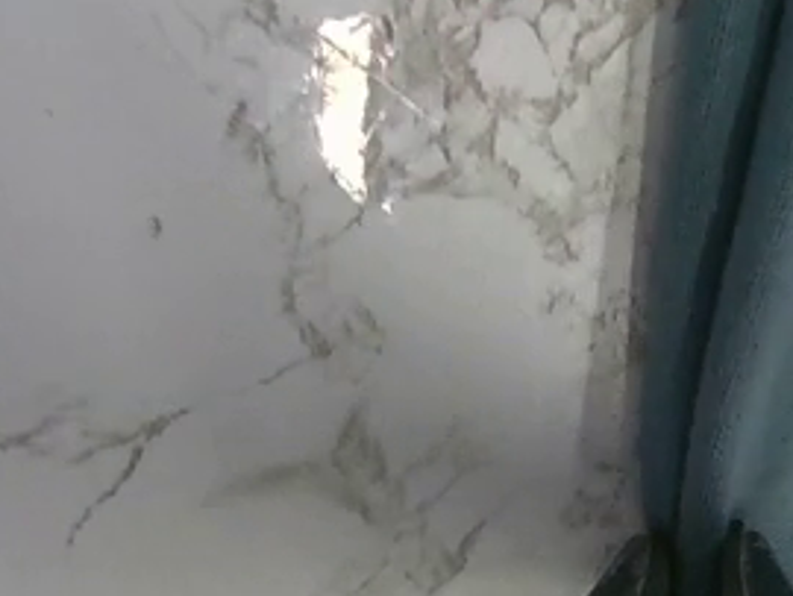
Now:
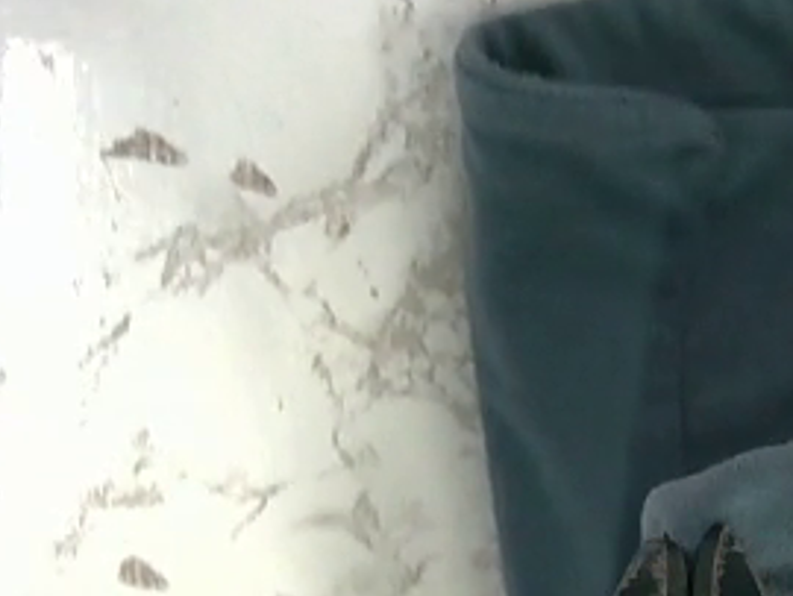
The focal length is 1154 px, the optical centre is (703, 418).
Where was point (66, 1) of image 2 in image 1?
out of view
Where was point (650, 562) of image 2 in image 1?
on the gripper
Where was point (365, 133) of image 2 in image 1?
out of view
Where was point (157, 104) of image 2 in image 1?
out of view
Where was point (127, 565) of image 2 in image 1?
out of view
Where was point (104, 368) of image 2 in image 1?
out of view
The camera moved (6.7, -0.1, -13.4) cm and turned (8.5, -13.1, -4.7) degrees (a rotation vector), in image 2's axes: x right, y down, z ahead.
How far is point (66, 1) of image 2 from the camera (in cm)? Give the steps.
Same point in image 1: out of view, so can't triangulate
Estimated depth ≈ 21.0 cm
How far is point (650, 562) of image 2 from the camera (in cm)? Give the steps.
Same point in image 1: it moves with the camera, so can't triangulate
Estimated depth ≈ 12.9 cm
